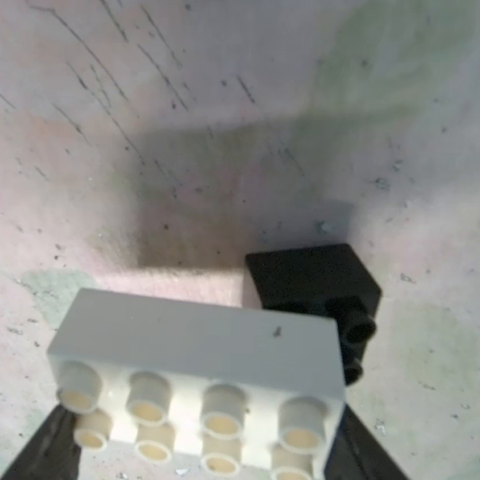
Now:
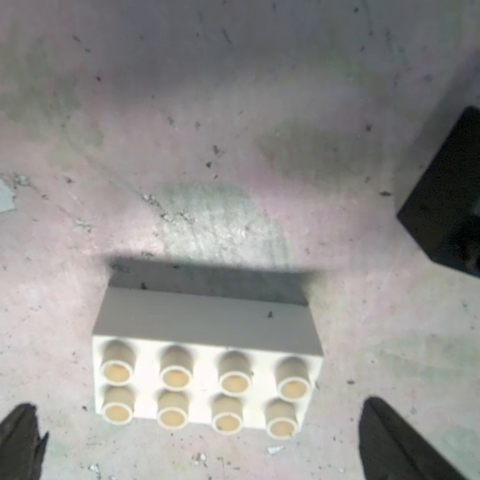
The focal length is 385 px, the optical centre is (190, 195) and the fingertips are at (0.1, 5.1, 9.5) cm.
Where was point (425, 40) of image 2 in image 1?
[186, 165]
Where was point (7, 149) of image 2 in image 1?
out of view
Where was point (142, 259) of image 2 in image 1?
[29, 324]
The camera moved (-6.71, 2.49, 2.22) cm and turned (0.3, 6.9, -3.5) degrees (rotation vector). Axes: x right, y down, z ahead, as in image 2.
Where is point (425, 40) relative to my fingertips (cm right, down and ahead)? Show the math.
In image 1: (186, 165)
Lens distortion: small
Corrected for the turn = (186, 165) rotated by (-0.3, -6.9, 3.5) degrees = (141, 165)
Shift in x = 141 - 425 = -284 px
Pixels from centre = 141 - 190 = -49 px
Depth = (focal length × move right - pixels from centre × move ahead) / shift = (385 × (-6.71) - (-49) × 2.22) / (-284) = (-2583.35 - (-108.78)) / (-284) = -2474.57 / (-284) = 8.7 cm
Right of the camera ≈ 5.3 cm
Down from the camera ≈ -3.3 cm
From the fingertips = (right, down, depth) - fingertips = (5.3, -3.3, 8.7) - (0.1, 5.1, 9.5) = (5.2, -8.4, -0.8) cm
Would closing now pinch that exact spot? no
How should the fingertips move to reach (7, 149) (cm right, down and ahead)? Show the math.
In image 1: out of view, so can't triangulate
Depth ≈ 10.3 cm
Right of the camera = (x - centre x) × depth / focal length = (7 - 190) × 10.3 / 385 = -4.9 cm
Down from the camera = (y - centre y) × depth / focal length = (149 - 195) × 10.3 / 385 = -1.2 cm
From the fingertips = (right, down, depth) - fingertips = (-4.9, -1.2, 10.3) - (0.1, 5.1, 9.5) = (-5.0, -6.3, 0.8) cm
Would closing now pinch that exact spot? no
